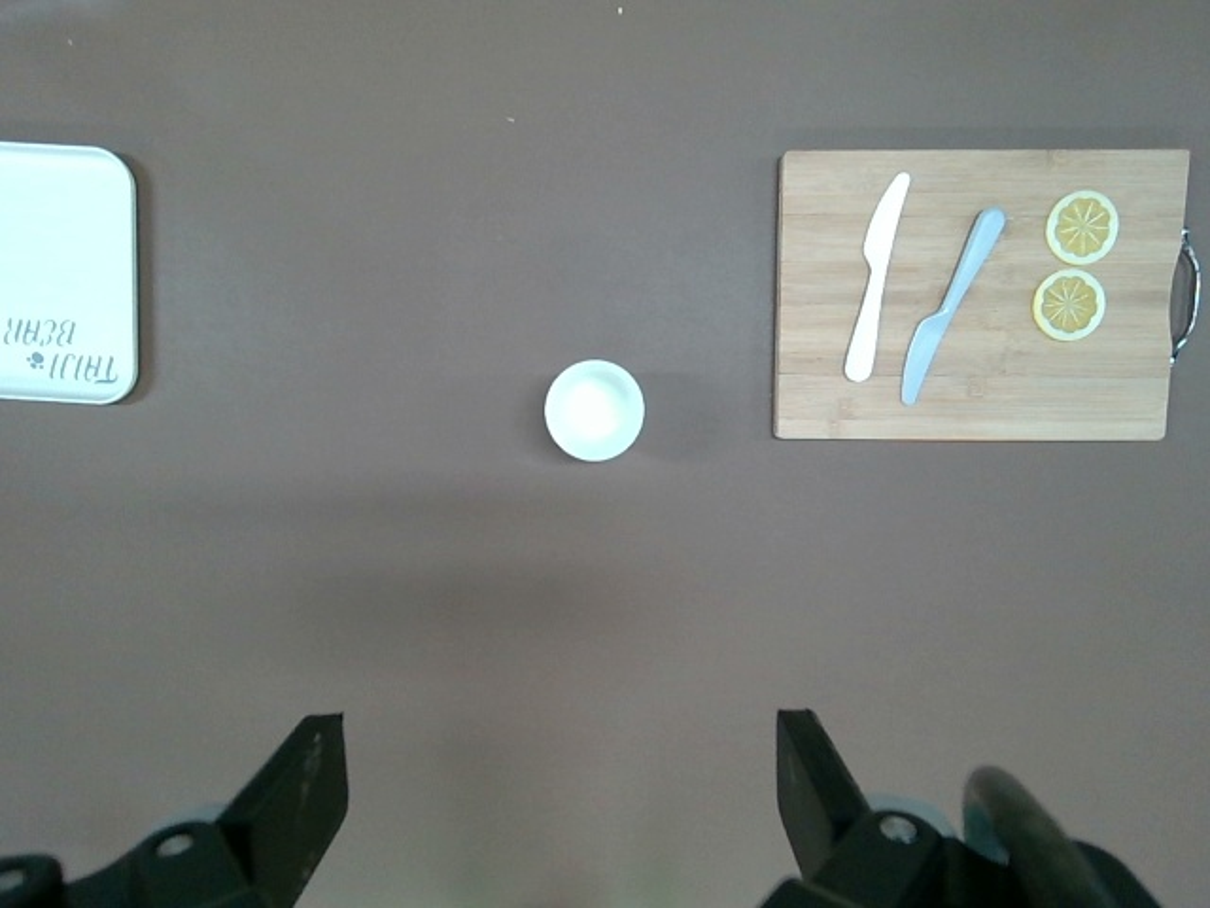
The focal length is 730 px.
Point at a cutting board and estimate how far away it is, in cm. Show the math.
Pixel: (1002, 383)
Edges: (777, 295), (1169, 295)
Apparent size = 1169 − 777 = 392 px
True size ≈ 33.2 cm
Depth = focal length × true size / apparent size = 730 × 33.2 / 392 = 61.8 cm
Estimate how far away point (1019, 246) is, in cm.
61.0
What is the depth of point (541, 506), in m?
0.656
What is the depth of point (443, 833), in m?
0.693
